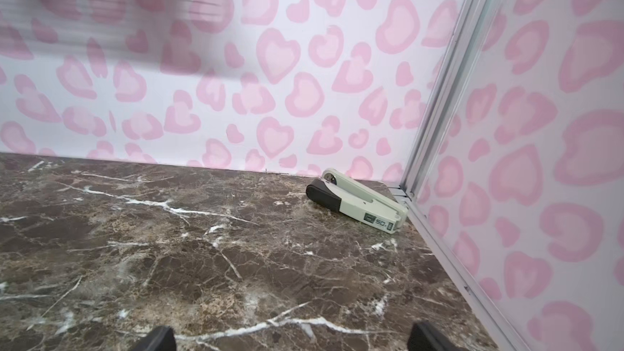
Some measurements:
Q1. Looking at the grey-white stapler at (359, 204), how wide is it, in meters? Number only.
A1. 0.054

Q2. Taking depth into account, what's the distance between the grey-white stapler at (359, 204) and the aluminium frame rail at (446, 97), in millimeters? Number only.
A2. 250

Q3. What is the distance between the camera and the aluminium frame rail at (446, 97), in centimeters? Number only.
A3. 42.2

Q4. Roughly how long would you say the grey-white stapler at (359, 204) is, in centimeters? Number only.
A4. 14.4

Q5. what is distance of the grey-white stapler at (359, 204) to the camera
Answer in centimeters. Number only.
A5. 35.9

